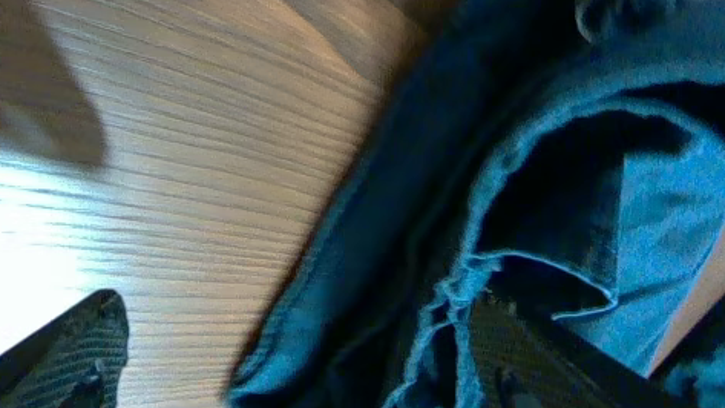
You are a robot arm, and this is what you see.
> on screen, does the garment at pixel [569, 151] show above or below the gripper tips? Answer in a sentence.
In the picture, the garment at pixel [569, 151] is above the gripper tips.
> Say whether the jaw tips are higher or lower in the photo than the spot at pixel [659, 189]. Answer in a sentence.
In the photo, the jaw tips appear lower than the spot at pixel [659, 189].
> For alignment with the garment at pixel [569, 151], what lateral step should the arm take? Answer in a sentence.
Lining my fingers up with the garment at pixel [569, 151] takes a sideways move of 9 cm to the right.
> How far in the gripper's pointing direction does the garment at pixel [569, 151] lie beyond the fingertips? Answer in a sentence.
Along the tool axis, the garment at pixel [569, 151] sits beyond the tool tip by 7 cm.
